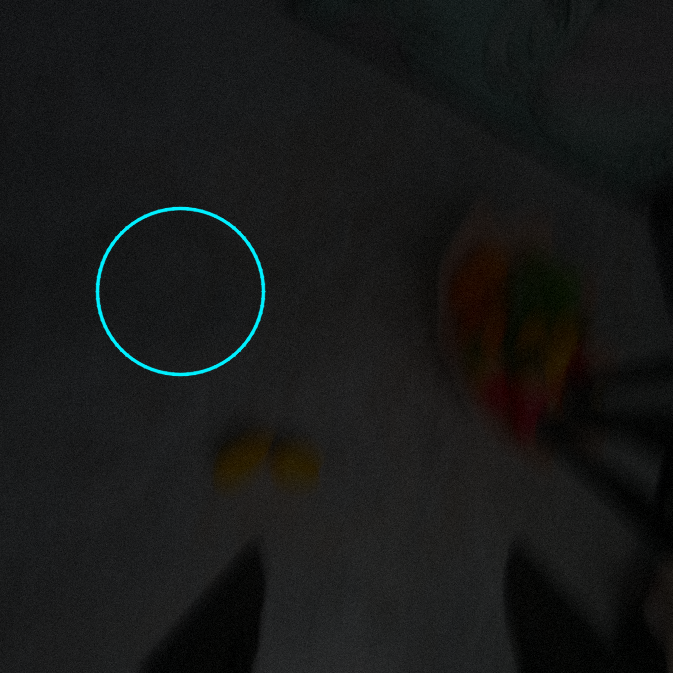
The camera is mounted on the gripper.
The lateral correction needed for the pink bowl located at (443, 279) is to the right.
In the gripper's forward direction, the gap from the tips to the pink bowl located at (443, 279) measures 25 cm.
